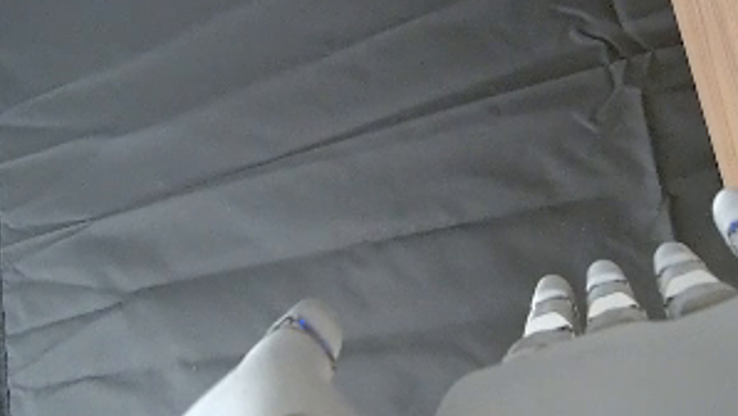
Depth check: which is nearer the camera, pixel [30, 211] or pixel [352, 167]?
pixel [352, 167]

Say how far pixel [68, 328] is from pixel [28, 238]. [inches] Round it.
approx. 5 in

Pixel [68, 328] and pixel [578, 238]: which of them is farther from the lens?
pixel [68, 328]

Say the depth of pixel [238, 90]. [inches] Round it.
approx. 24 in

Let me check the distance from pixel [238, 90] to pixel [30, 211]. [inches] Round it.
approx. 12 in

the depth at pixel [28, 238], in inches? Round it.
approx. 29 in

What is the true 3D distance from pixel [578, 238] to pixel [63, 199], in inches? Round it.
approx. 23 in

